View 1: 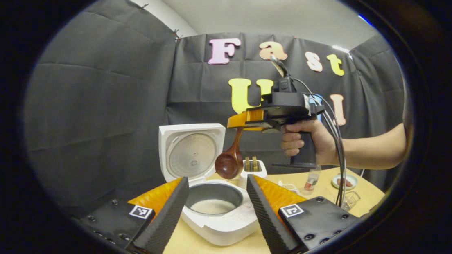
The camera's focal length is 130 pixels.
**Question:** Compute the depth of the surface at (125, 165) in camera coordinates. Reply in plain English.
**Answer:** The range from the camera to the surface at (125, 165) is 24.4 inches.

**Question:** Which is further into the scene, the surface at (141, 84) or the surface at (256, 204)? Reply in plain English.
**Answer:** Of the surface at (141, 84) and the surface at (256, 204), the more distant from the viewpoint is the surface at (141, 84).

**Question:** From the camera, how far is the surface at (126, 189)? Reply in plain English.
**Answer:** Relative to the camera, the surface at (126, 189) sits at a depth of 23.2 inches.

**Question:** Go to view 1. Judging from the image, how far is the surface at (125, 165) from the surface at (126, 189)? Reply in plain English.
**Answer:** A string stretched from the surface at (125, 165) to the surface at (126, 189) would measure 7.9 inches.

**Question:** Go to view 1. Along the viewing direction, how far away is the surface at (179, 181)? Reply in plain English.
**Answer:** The distance between the camera and the surface at (179, 181) comes out to 5.1 inches.

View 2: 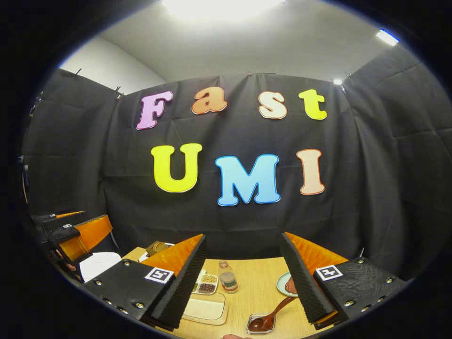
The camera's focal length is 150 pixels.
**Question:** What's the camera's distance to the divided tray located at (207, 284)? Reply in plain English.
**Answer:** The scene depth at the divided tray located at (207, 284) is 18.8 inches.

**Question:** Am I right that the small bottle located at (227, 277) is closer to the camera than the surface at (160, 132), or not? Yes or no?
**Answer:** yes

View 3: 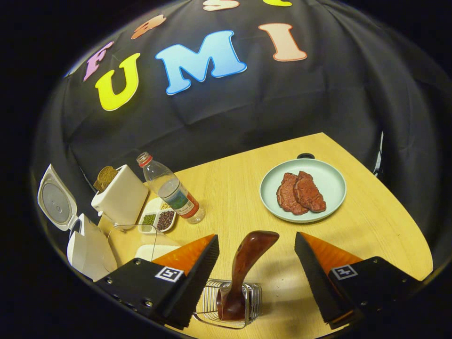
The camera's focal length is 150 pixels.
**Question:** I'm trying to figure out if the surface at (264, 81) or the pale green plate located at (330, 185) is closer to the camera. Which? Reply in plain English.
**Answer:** Comparing the surface at (264, 81) and the pale green plate located at (330, 185), the smaller distance from the camera belongs to the pale green plate located at (330, 185).

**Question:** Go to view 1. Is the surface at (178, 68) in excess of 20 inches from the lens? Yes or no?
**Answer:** yes

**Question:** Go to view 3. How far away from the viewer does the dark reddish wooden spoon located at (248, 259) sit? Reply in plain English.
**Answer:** The dark reddish wooden spoon located at (248, 259) is at a depth of 4.7 inches.

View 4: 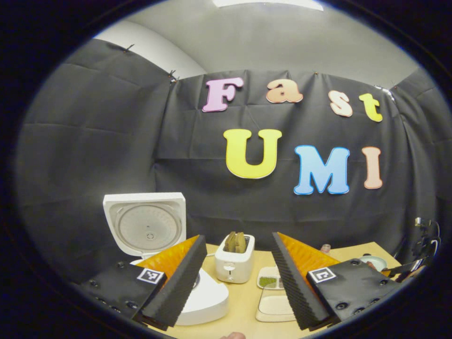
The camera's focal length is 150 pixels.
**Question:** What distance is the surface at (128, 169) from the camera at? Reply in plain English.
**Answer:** Along the camera's viewing axis, the surface at (128, 169) is 32.6 inches out.

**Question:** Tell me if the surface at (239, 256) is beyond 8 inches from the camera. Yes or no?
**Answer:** yes

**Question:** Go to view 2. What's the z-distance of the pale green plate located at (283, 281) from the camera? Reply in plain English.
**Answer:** The distance between the lens and the pale green plate located at (283, 281) is 16.8 inches.

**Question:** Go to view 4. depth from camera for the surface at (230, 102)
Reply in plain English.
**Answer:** The depth of the surface at (230, 102) is 37.6 inches.

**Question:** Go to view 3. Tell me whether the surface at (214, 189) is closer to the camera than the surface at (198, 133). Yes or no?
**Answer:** yes

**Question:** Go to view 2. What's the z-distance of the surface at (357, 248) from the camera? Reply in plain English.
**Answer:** From the lens, the surface at (357, 248) is about 22.6 inches away.

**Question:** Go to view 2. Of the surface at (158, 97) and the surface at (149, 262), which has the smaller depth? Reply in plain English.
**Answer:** Of the surface at (158, 97) and the surface at (149, 262), the one in front from the camera's view is the surface at (149, 262).

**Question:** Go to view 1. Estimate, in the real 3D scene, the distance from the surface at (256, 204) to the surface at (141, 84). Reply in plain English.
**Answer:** The distance separating the surface at (256, 204) and the surface at (141, 84) is roughly 38.1 inches.

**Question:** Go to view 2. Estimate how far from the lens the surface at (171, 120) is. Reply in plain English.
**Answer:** Looking through the camera, the surface at (171, 120) is about 36.1 inches away.

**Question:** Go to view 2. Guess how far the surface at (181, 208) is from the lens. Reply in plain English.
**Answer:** The depth of the surface at (181, 208) is 33.1 inches.

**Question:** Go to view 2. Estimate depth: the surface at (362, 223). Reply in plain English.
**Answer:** The surface at (362, 223) has a depth from the camera of 23.6 inches.

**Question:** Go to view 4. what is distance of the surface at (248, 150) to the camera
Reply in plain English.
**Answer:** Seen from the camera, the surface at (248, 150) lies at a depth of 35.7 inches.

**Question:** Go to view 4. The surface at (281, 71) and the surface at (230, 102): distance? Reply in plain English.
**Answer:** Going straight from the surface at (281, 71) to the surface at (230, 102) covers 20.1 inches.

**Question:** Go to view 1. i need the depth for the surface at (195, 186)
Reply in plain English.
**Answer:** The camera sees the surface at (195, 186) at a depth of 19.3 inches.

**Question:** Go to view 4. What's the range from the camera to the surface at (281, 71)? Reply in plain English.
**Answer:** The distance from the camera to the surface at (281, 71) is 34.0 inches.

